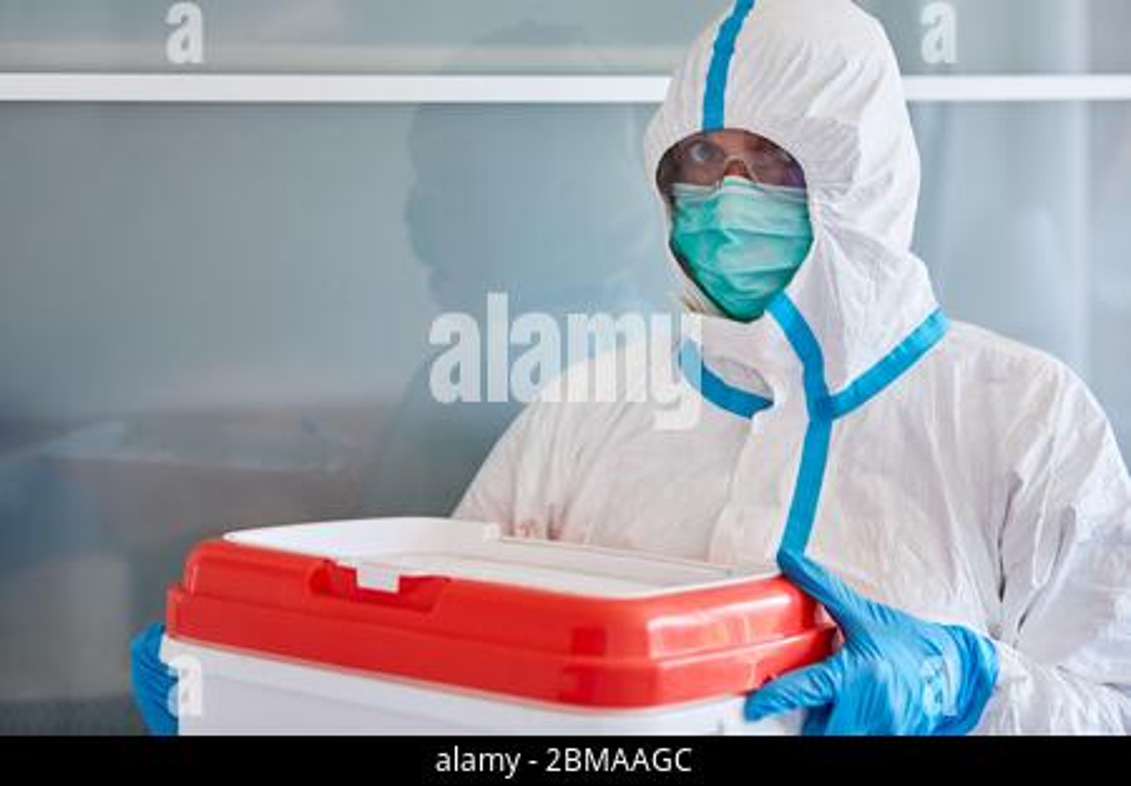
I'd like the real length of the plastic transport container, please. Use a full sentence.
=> The actual length of the plastic transport container is close to 0.49 m.
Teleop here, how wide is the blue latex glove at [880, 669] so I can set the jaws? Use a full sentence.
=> The blue latex glove at [880, 669] measures 0.10 m across.
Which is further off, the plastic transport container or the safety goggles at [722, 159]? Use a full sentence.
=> Of the two, the plastic transport container and the safety goggles at [722, 159], the farther is the safety goggles.
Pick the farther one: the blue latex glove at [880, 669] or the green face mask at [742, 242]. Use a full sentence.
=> As for the blue latex glove at [880, 669] and the green face mask at [742, 242], the farther away is the green face mask.
